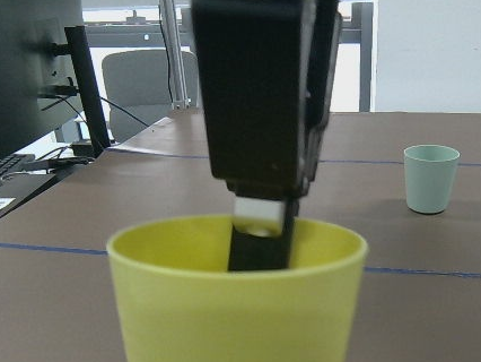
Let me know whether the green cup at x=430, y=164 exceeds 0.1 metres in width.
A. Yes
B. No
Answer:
B
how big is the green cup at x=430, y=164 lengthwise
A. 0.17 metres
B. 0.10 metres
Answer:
B
